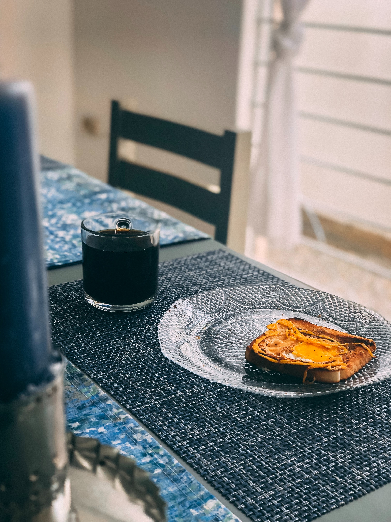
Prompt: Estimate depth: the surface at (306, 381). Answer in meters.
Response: 0.852

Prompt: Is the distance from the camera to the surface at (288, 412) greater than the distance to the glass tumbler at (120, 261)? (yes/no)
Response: no

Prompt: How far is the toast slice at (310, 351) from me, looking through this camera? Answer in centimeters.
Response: 87.5

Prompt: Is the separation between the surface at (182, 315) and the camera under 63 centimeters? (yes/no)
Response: no

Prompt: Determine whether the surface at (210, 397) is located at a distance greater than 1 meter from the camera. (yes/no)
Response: no

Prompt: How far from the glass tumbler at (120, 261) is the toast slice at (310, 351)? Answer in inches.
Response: 9.3

